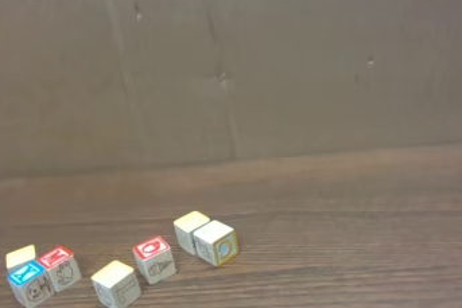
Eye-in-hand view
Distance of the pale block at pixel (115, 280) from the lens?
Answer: 38.8 cm.
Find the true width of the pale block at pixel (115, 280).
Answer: 3.8 cm.
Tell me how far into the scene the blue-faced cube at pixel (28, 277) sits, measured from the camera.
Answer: 41.9 cm.
